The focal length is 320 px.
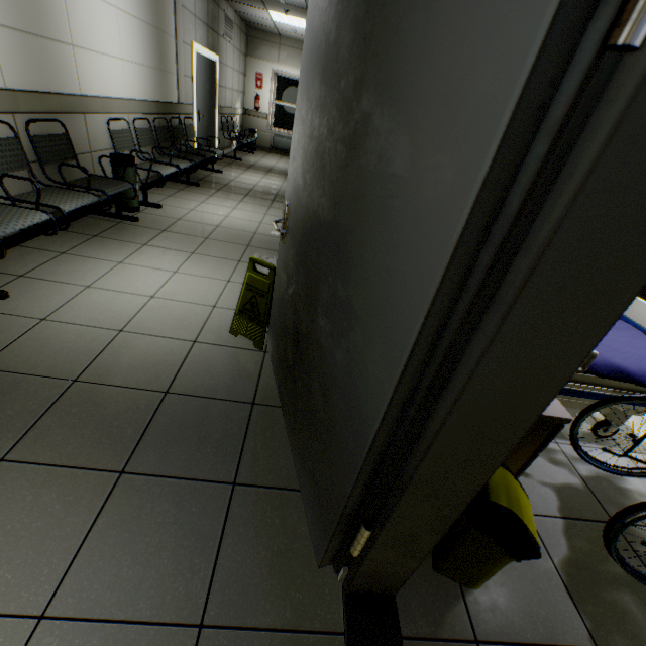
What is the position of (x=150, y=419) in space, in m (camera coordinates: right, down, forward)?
(-0.91, 0.51, 1.71)

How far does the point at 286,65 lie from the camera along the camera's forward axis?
34.4 ft

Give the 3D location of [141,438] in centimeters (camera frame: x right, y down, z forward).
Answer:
(-90, 58, 161)

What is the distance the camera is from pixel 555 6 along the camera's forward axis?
0.40m

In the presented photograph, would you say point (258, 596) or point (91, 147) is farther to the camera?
point (91, 147)

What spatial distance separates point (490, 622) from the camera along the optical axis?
1.25 metres

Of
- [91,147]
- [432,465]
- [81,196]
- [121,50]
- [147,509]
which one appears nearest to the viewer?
[432,465]

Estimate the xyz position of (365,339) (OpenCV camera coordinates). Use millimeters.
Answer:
(117, 46, 884)

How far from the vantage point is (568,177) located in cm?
47

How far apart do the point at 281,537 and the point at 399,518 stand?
0.67 meters

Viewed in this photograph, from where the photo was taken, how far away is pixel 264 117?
1123 centimetres

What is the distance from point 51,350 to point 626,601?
3211 millimetres

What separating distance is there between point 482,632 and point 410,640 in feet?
0.98

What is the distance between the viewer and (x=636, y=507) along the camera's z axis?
135 centimetres

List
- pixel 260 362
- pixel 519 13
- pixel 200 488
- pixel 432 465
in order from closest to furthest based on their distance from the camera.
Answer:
pixel 519 13 → pixel 432 465 → pixel 200 488 → pixel 260 362

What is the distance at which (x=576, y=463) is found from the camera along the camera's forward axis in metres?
2.02

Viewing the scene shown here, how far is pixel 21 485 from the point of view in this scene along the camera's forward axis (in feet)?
4.40

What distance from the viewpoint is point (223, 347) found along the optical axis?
90.7 inches

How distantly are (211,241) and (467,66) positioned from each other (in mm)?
3724

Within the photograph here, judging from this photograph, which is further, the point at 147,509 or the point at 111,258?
the point at 111,258

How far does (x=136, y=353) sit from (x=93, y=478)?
856 millimetres

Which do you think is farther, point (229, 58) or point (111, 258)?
point (229, 58)

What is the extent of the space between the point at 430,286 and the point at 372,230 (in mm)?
289
